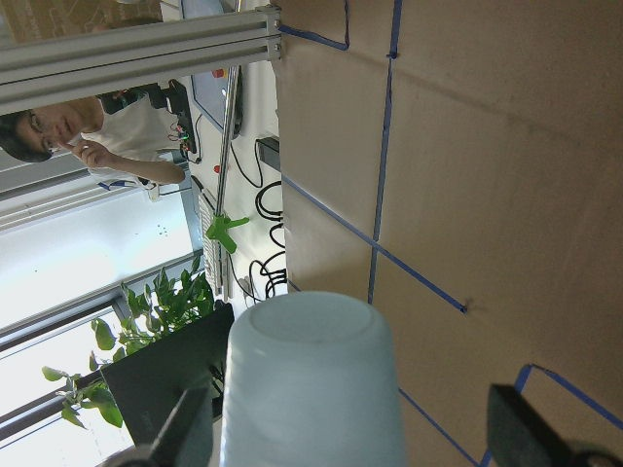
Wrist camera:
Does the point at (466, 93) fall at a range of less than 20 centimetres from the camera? No.
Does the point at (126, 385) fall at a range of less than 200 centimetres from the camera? Yes.
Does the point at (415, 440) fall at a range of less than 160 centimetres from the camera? Yes.
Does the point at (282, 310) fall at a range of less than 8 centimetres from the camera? No.
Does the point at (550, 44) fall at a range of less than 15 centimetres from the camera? No.
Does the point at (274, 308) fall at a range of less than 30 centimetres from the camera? Yes.
